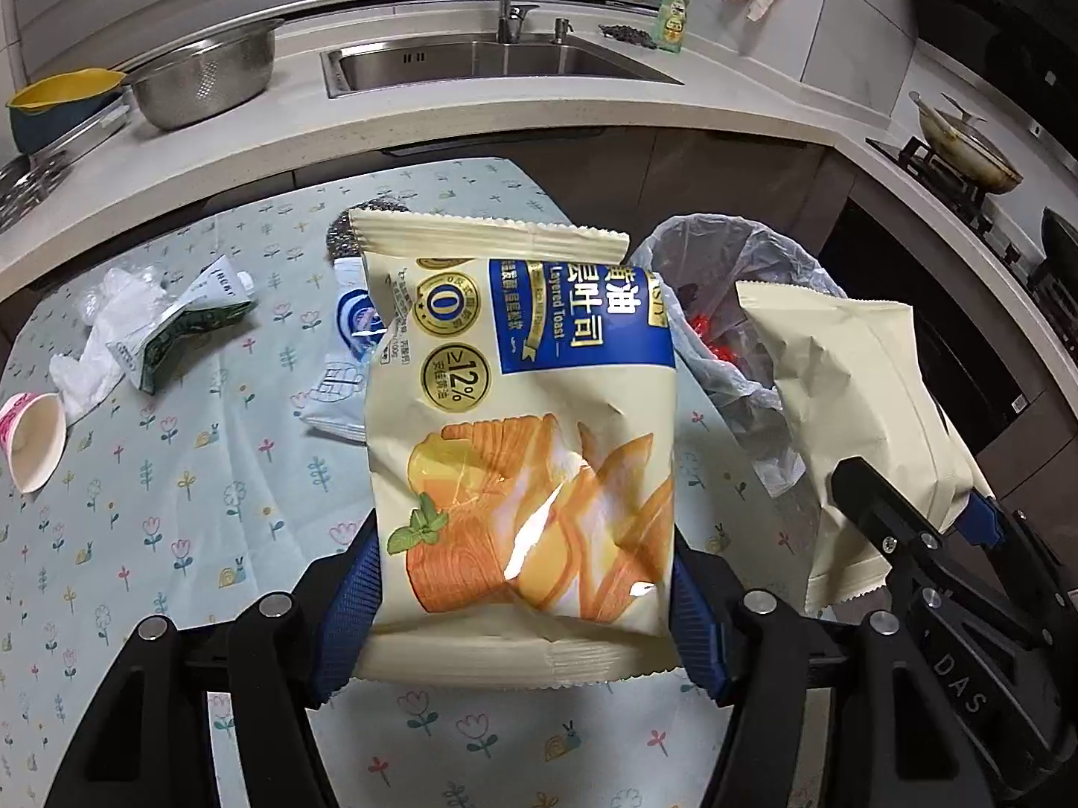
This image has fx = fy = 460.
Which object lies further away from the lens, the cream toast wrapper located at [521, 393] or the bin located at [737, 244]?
bin
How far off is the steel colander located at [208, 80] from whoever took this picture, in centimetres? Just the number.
41.4
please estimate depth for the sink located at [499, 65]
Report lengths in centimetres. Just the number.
80.4
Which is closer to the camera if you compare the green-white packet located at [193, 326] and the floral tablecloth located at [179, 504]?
floral tablecloth
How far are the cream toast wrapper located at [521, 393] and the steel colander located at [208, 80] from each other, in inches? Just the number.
26.8
